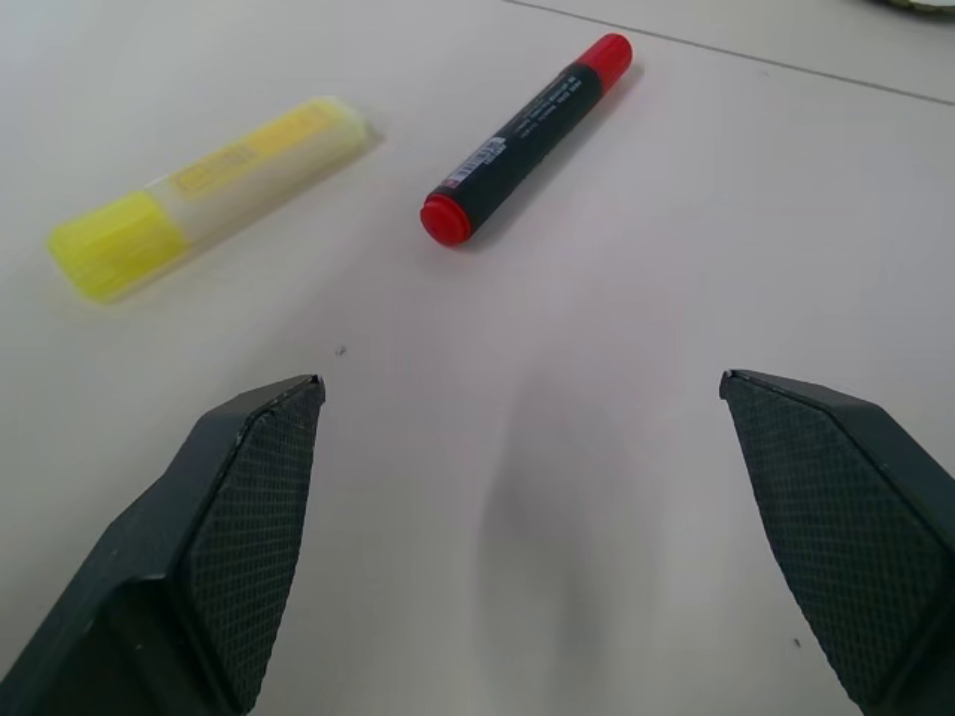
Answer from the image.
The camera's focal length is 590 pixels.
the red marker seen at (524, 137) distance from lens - 20.4cm
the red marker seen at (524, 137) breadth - 1.7cm
